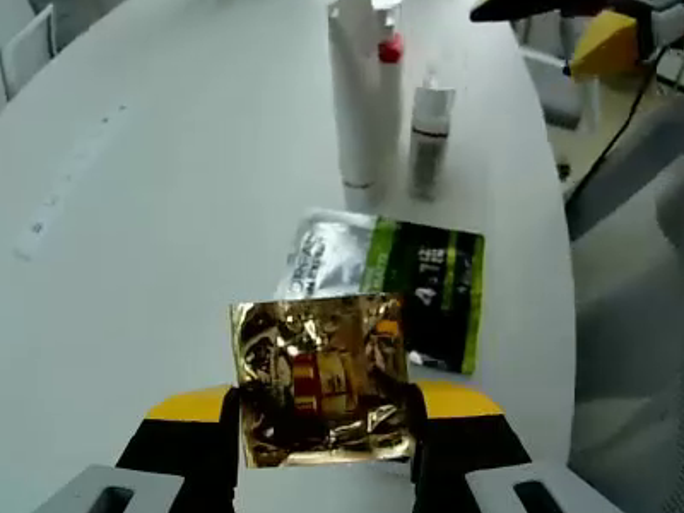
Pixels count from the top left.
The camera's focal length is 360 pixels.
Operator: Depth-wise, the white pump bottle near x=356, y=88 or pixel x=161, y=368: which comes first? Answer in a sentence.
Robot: Between the white pump bottle near x=356, y=88 and pixel x=161, y=368, the one more in the foreground is the white pump bottle near x=356, y=88.
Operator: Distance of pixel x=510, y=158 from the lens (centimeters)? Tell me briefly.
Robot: Pixel x=510, y=158 is at a depth of 34.0 cm.
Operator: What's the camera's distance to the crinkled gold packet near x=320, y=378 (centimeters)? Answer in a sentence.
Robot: The crinkled gold packet near x=320, y=378 has a depth from the camera of 12.5 cm.
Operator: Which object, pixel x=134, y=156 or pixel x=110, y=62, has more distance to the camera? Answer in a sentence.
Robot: Of the pair pixel x=134, y=156 and pixel x=110, y=62, the one farther out is pixel x=110, y=62.
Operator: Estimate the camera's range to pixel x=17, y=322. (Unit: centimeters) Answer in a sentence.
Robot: From where the picture was taken, pixel x=17, y=322 is about 27.9 cm away.
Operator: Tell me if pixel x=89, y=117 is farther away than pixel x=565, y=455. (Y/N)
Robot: Y.
